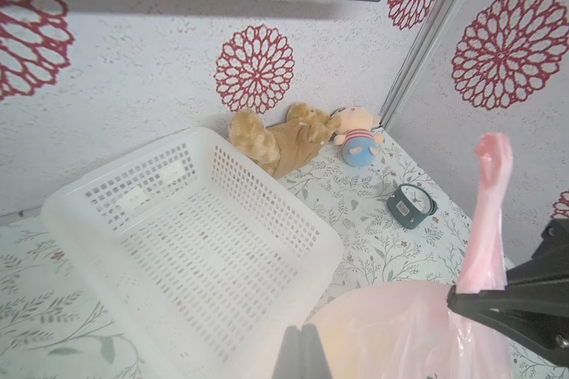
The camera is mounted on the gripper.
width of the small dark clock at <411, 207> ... 0.10 meters
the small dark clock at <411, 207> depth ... 0.51 meters
